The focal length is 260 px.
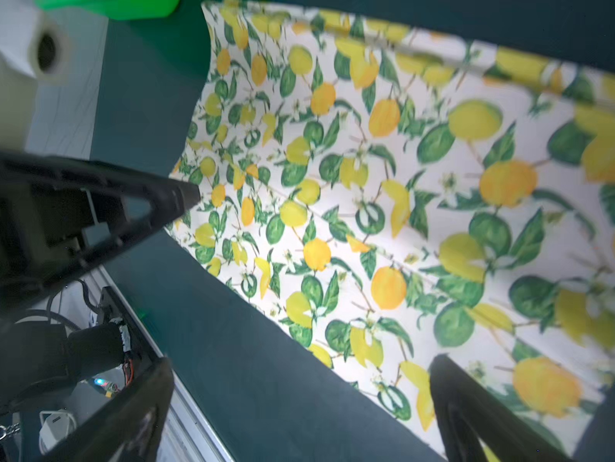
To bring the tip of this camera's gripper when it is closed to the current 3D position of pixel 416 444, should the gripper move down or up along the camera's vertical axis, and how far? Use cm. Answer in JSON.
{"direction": "down", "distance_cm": 8.2}

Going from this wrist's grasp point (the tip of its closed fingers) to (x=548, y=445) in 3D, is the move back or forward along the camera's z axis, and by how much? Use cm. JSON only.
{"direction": "back", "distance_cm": 3.3}

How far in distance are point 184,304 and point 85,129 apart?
0.42 m

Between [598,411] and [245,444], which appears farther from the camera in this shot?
[245,444]

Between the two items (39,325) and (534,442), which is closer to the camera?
(534,442)

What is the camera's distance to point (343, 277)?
191mm

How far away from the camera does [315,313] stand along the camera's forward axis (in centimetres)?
20.6

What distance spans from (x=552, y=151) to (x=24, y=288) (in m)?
0.24

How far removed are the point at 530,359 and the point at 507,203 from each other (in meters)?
0.08

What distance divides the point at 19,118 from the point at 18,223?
0.07 meters

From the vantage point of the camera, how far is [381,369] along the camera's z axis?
7.05 inches

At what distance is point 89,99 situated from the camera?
46.7 centimetres

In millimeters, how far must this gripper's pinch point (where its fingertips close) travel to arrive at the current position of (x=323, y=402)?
144

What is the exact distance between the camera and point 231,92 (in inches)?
10.27

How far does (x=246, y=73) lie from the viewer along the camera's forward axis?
246mm

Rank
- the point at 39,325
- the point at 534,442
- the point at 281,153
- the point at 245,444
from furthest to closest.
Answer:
1. the point at 39,325
2. the point at 245,444
3. the point at 281,153
4. the point at 534,442

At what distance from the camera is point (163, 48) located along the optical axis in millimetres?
345

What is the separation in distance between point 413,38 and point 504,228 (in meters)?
0.12

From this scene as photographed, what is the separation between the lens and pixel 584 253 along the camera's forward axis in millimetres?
126

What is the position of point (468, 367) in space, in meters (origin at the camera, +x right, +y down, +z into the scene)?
(0.091, 0.072, 0.153)

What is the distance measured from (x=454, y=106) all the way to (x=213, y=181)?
21.9 cm

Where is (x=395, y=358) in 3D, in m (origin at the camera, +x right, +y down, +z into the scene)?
(0.057, 0.078, 0.174)

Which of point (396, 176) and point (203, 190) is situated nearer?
point (396, 176)

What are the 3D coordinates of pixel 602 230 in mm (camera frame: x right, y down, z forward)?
(135, 0, 123)

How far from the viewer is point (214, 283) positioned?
0.943 feet

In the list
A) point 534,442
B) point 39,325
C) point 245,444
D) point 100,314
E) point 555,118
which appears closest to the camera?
point 534,442

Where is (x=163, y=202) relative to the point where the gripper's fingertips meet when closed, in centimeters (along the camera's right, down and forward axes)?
(-6.5, -6.1, 2.6)
